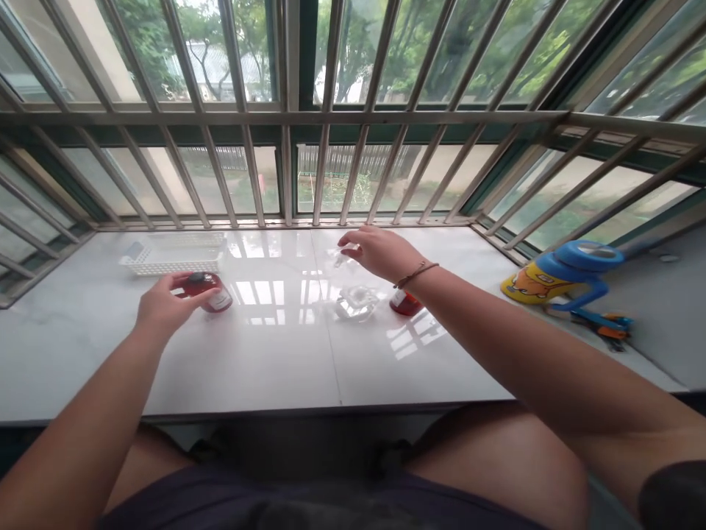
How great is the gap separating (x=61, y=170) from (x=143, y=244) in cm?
35.5

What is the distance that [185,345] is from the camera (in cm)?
41.8

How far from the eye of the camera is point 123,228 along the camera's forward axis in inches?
25.31

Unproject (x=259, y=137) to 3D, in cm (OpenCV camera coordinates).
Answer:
(-25.1, -45.7, 56.7)

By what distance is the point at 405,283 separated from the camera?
33.7 cm

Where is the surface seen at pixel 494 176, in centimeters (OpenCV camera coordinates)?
(44.5, -38.2, 86.8)

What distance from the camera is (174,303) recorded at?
1.055ft

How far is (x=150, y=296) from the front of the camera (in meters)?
0.306

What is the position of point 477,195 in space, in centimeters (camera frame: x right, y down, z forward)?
(42.4, -32.6, 93.3)

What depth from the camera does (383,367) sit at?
0.472m

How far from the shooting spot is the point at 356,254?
415mm

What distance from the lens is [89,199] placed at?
551 mm

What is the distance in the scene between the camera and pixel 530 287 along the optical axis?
0.676 metres
